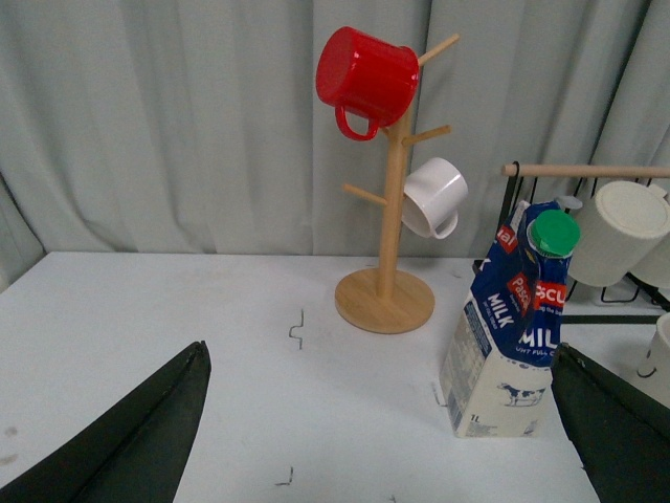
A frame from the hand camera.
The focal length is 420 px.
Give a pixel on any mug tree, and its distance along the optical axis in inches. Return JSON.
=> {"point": [386, 299], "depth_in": 20}
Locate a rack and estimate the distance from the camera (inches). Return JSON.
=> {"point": [586, 171], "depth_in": 19}
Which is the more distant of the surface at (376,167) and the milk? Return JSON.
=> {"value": "surface at (376,167)"}
